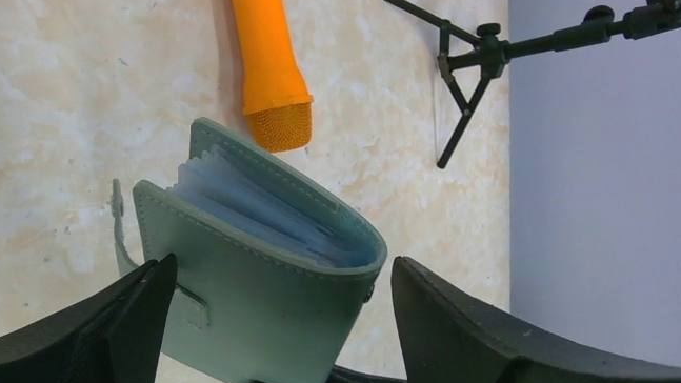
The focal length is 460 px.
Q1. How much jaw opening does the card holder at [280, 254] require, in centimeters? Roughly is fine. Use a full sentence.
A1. A grasp on the card holder at [280, 254] requires a jaw opening of about 7 cm.

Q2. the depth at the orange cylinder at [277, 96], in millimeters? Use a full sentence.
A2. The orange cylinder at [277, 96] is at a depth of 298 mm.

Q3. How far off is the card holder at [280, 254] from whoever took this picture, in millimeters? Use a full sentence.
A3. The card holder at [280, 254] appears at a camera distance of 131 mm.

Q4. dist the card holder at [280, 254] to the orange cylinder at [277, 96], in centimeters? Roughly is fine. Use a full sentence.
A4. The vector from the card holder at [280, 254] to the orange cylinder at [277, 96] has a length of 19 cm.

